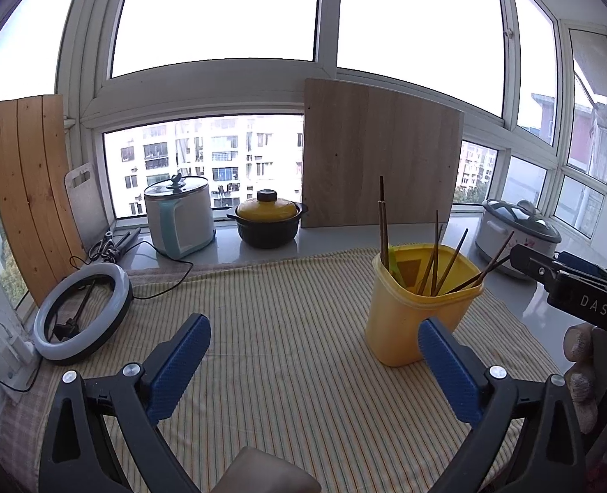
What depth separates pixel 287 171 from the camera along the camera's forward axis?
74.2cm

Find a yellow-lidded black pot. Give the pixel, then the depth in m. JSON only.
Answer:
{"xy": [267, 224], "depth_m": 0.553}

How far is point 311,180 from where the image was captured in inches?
25.93

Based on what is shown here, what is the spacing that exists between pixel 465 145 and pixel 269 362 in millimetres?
1054

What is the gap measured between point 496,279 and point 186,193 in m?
0.770

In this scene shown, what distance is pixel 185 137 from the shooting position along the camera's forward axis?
61.8 cm

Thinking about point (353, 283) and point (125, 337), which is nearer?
point (125, 337)

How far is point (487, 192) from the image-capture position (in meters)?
0.989

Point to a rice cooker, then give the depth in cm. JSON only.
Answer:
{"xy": [178, 220], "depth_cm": 48.7}

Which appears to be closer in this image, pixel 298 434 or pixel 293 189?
pixel 298 434

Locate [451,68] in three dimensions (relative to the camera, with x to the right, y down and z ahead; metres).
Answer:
(0.567, -0.692, 0.671)

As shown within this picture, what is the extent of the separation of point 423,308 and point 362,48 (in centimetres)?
77.0

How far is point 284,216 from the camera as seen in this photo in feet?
1.893

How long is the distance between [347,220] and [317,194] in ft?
0.412

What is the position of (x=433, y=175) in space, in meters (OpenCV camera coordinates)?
(0.428, -0.234, 0.735)

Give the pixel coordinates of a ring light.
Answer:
(82,311)

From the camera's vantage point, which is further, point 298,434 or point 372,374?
point 372,374

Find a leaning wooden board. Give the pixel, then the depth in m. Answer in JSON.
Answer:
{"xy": [376, 154], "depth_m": 0.665}

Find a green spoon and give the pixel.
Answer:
(395, 267)

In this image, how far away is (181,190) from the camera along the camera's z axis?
1.648ft

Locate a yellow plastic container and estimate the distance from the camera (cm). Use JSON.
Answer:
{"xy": [409, 311], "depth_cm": 25.0}

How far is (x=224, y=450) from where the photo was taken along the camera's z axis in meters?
0.199

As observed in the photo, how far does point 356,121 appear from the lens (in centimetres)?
61.2
